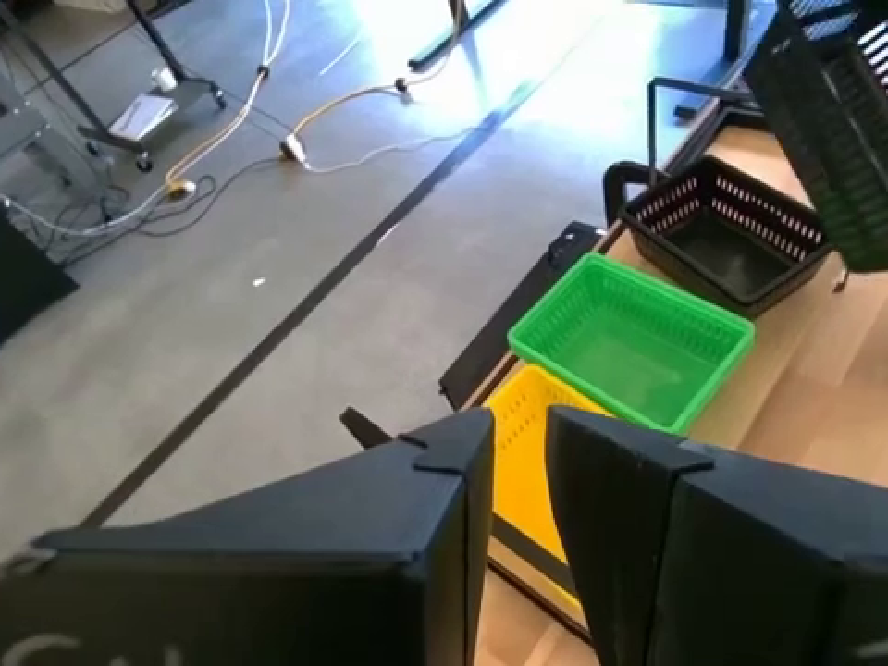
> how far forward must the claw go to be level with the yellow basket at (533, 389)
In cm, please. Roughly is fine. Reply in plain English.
Moving straight along its axis, the tool tip reaches the level of the yellow basket at (533, 389) after 35 cm.
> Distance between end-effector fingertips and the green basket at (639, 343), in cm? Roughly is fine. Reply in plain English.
The gap from the gripper tips to the green basket at (639, 343) is around 45 cm.
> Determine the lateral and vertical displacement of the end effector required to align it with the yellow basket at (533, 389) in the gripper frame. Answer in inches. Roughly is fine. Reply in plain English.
To center the yellow basket at (533, 389) on the tool axis, the gripper moves 2 in right and 6 in down.
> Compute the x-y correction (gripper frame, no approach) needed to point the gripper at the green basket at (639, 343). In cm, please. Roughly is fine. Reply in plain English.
The in-plane displacement from the gripper axis to the green basket at (639, 343) amounts to 15 cm right and 13 cm down.
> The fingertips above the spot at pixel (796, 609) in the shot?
Yes.
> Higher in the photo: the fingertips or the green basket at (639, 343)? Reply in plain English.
In the photo, the green basket at (639, 343) appears higher than the fingertips.
